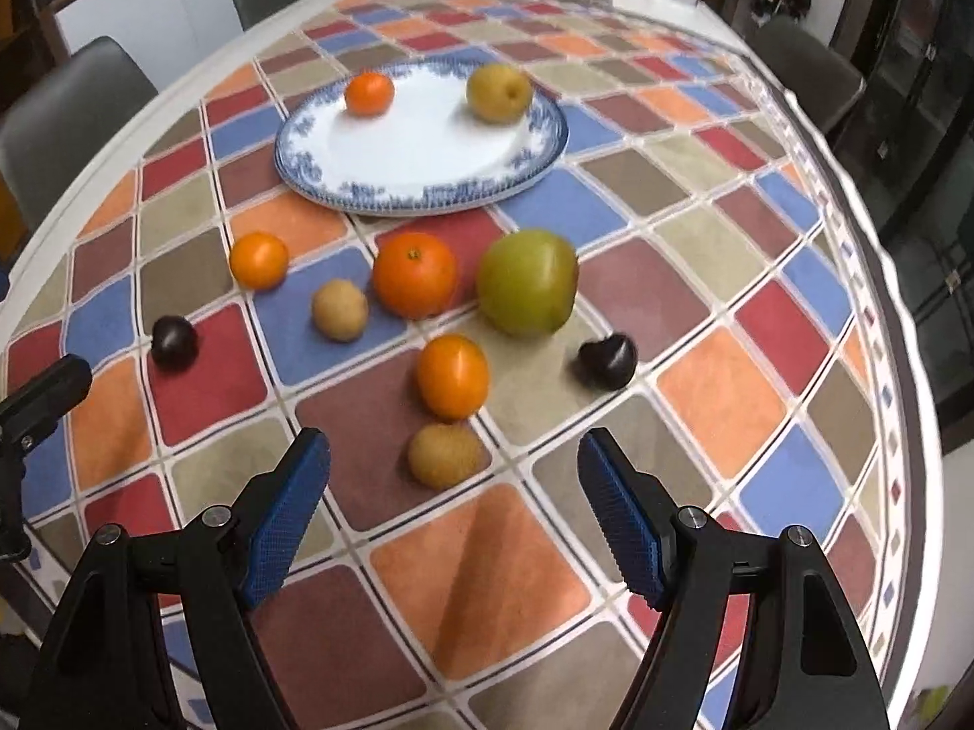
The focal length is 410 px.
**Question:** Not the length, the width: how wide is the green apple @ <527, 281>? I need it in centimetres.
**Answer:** about 4.4 cm

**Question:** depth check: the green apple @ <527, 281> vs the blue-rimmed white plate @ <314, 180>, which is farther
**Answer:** the blue-rimmed white plate

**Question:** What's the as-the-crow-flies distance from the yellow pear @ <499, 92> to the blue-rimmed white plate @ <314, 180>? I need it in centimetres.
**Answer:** about 14.3 cm

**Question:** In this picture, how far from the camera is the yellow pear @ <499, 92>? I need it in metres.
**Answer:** about 0.262 m

